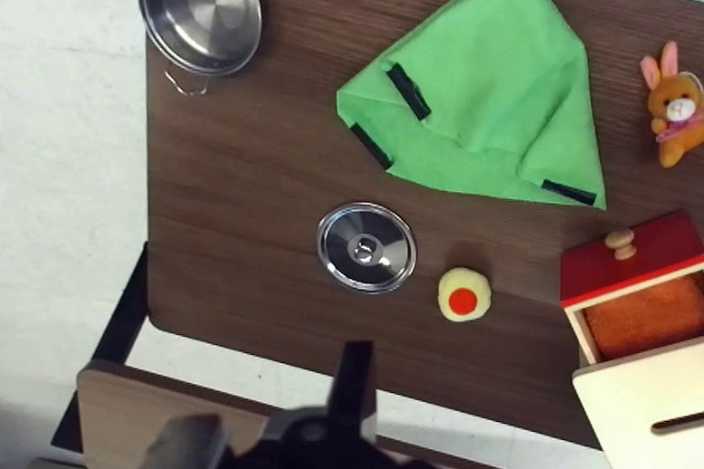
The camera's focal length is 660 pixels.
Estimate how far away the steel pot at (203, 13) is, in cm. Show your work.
Actual size ≈ 9.2 cm
Edges: (144, 19), (262, 19)
Size in pixels = 262 - 144 = 118 px
Depth = focal length × actual size / size in pixels = 660 × 9.2 / 118 = 51.5 cm
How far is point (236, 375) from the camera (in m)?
1.817
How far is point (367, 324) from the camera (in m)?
0.682
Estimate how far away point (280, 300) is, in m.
0.683
